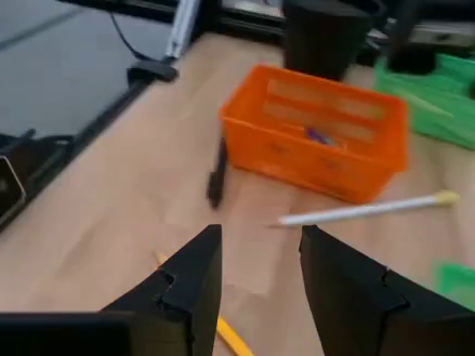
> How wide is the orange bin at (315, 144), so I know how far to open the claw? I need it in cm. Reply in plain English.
Edge to edge, the orange bin at (315, 144) spans 15.0 cm.
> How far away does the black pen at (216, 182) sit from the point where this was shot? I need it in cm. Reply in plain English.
The distance from the camera to the black pen at (216, 182) is 29.7 cm.
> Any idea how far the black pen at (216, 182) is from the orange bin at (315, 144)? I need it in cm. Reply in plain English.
The estimated distance from the orange bin at (315, 144) to the black pen at (216, 182) is 8.7 cm.
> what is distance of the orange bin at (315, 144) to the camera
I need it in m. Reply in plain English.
The camera is separated from the orange bin at (315, 144) by 0.265 m.
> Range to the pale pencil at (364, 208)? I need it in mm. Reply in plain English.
Measured from the camera, the pale pencil at (364, 208) is 292 mm away.
